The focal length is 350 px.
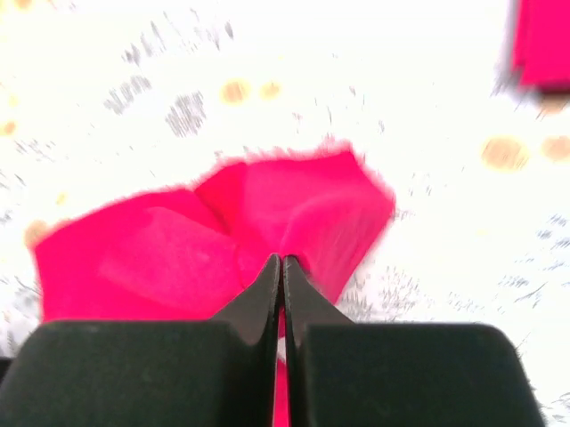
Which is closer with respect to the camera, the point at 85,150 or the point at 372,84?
the point at 372,84

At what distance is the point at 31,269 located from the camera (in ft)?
1.32

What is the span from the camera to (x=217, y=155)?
0.36 metres

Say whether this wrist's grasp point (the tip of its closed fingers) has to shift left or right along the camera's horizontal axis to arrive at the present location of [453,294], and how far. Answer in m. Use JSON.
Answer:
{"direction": "right", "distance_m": 0.137}

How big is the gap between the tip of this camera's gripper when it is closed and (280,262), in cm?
1.5

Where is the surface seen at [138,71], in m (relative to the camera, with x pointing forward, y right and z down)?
(0.419, -0.177, -0.176)

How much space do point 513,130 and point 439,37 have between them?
0.11 m

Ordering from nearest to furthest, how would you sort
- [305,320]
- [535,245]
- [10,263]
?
1. [305,320]
2. [535,245]
3. [10,263]

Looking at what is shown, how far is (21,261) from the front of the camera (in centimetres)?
40.8

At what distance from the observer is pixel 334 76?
348mm

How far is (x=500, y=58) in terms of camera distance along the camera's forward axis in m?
0.31

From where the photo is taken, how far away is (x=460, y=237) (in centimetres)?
28.8

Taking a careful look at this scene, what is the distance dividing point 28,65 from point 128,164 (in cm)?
24.2

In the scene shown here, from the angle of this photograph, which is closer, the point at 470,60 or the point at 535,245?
the point at 535,245

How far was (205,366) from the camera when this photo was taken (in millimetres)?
32

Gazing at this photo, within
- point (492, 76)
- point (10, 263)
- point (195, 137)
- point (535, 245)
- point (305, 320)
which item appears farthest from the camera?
point (10, 263)

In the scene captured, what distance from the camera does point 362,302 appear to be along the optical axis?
11.75 inches

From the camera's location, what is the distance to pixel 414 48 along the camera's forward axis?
13.05 inches

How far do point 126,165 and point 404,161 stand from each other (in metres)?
0.30

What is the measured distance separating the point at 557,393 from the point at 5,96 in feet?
2.25

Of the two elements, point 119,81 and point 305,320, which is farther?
point 119,81

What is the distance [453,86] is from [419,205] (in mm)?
115

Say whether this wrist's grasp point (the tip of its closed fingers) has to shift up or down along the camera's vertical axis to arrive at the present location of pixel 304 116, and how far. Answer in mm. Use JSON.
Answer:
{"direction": "up", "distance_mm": 119}

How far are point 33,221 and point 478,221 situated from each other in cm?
48.0

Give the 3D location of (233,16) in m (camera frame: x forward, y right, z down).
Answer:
(0.397, -0.059, -0.231)

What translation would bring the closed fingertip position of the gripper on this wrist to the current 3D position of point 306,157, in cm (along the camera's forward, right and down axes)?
(18.7, 2.2, -7.6)

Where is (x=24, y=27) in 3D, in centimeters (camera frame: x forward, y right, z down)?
(49.2, -37.1, -27.1)
